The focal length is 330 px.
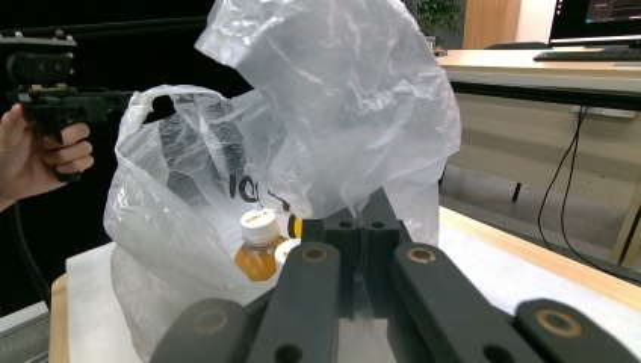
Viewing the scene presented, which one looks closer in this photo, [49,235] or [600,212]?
[49,235]

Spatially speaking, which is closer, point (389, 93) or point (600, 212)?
point (389, 93)

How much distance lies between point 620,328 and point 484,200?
1544mm

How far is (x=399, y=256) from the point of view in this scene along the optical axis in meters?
0.07

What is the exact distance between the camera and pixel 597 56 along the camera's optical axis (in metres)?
1.27

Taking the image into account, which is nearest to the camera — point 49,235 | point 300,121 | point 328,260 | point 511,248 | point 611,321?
point 328,260

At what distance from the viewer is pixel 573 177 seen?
1303mm

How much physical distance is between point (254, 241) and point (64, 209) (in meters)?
1.22

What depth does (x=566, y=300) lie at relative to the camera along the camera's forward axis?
0.36 meters

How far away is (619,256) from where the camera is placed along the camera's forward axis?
131.5 centimetres

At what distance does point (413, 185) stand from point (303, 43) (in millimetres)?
59

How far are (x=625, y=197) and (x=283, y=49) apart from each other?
160.2 centimetres

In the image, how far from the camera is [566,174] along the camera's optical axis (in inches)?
51.94

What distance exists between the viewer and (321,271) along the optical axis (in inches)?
2.57

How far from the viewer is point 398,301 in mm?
72

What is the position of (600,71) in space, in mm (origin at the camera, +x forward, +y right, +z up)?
(1098, 945, 367)

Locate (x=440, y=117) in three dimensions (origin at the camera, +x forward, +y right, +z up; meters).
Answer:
(0.097, 0.036, 0.019)

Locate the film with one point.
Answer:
[333,114]
